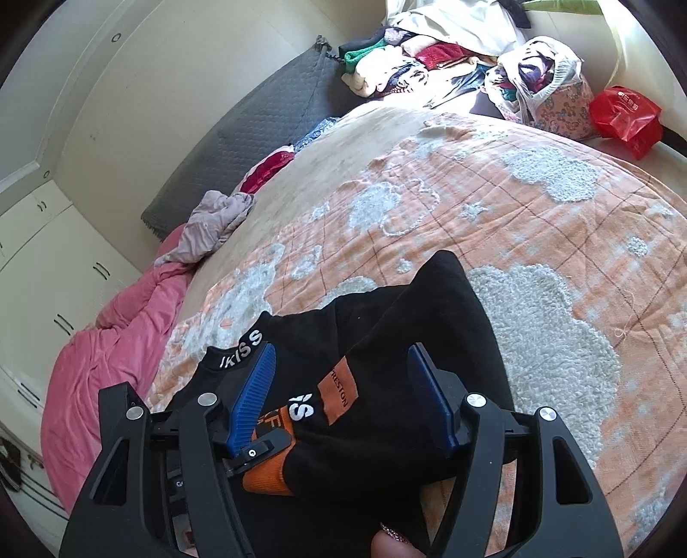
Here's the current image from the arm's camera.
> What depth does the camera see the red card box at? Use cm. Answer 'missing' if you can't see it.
missing
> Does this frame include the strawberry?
Nope.
> Tell me: pixel (566, 325) or the crumpled mauve garment, which is nearer the camera? Answer 'missing' if you can't see it.
Pixel (566, 325).
